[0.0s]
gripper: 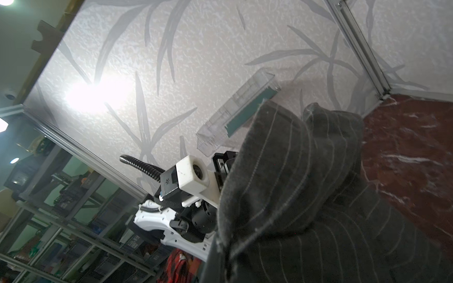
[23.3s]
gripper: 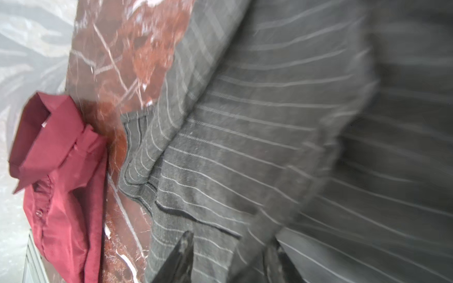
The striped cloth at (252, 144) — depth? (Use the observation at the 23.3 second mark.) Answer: 0.118 m.
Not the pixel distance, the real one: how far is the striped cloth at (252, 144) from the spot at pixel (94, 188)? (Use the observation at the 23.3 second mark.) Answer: 0.216 m.
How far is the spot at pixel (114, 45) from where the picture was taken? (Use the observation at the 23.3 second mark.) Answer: 0.226 m.
